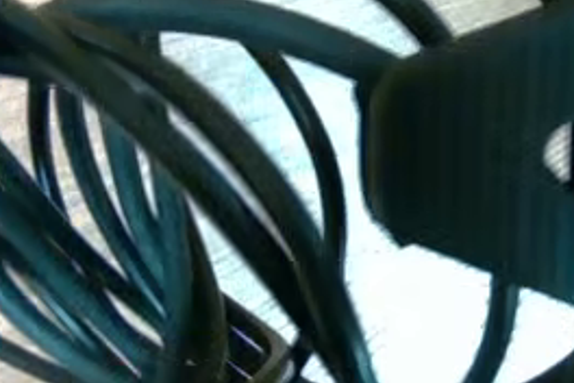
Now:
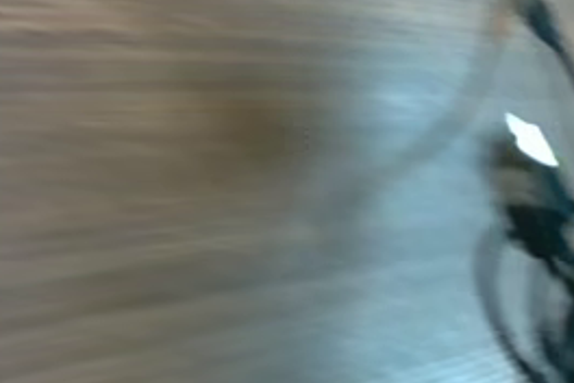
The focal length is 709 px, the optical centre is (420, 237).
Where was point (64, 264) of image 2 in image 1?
out of view
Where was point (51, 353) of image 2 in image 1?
out of view
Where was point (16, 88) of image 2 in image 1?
out of view
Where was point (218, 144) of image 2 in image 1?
out of view
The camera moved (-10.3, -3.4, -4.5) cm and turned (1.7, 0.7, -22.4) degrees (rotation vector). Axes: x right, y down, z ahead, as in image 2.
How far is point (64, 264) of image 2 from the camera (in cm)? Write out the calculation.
In image 1: out of view, so can't triangulate
Depth by eye ≈ 19.4 cm
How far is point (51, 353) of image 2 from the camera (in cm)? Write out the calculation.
In image 1: out of view, so can't triangulate
Depth by eye ≈ 19.7 cm
